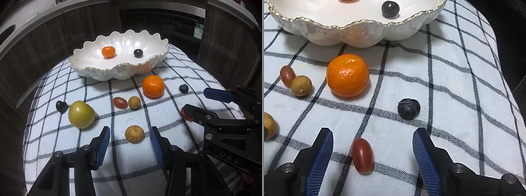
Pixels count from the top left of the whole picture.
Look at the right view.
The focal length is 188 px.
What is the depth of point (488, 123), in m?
0.167
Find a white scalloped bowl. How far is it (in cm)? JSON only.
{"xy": [315, 30], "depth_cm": 18.5}
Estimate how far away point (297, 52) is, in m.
0.243
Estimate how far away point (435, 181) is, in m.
0.074
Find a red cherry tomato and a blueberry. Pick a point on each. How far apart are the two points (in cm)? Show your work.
Red cherry tomato: at (361, 155), depth ≈ 14.1 cm
Blueberry: at (408, 107), depth ≈ 17.5 cm
Difference across the image ≈ 5.5 cm
Depth difference = 17.5 − 14.1 = 3.4 cm
Total distance = √(difference across the image² + depth difference²) = √(5.5² + 3.4²) = 6.5 cm
